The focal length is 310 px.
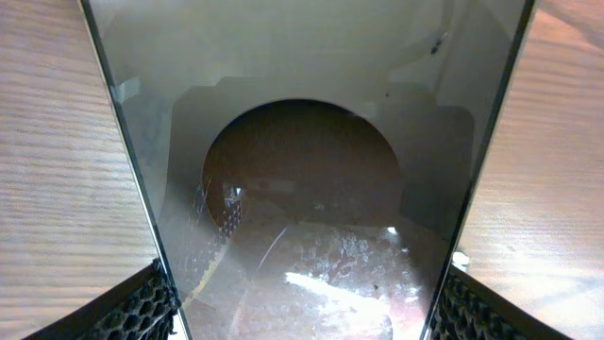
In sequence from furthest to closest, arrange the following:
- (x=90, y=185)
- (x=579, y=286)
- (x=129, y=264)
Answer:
(x=579, y=286) > (x=129, y=264) > (x=90, y=185)

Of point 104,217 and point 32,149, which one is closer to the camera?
point 32,149

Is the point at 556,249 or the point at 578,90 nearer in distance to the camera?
the point at 578,90

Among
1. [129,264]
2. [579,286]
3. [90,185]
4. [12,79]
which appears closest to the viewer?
[12,79]

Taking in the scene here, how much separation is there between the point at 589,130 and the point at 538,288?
0.473ft

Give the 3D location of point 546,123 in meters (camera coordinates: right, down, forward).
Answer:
(0.150, -0.029, 0.188)

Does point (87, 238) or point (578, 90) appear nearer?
point (87, 238)

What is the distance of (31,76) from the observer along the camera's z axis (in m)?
0.12

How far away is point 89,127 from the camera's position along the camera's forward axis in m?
0.14

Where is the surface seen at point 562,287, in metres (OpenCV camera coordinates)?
(0.229, 0.104, 0.269)

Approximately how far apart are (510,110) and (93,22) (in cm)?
21.2

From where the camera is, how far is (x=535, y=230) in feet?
0.75

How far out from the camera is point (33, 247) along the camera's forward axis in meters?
0.15

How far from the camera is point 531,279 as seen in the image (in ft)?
0.83

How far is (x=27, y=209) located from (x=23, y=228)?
12mm

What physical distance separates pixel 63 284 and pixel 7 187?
0.06m

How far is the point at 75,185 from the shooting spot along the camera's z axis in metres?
0.14

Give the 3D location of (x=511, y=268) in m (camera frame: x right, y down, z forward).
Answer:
(0.165, 0.078, 0.242)

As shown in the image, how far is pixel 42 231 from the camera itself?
0.493 feet

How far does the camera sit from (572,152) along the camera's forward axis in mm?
202

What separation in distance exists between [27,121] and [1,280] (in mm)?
91

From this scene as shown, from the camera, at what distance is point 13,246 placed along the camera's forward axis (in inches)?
5.92

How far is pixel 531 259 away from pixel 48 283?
0.33 meters
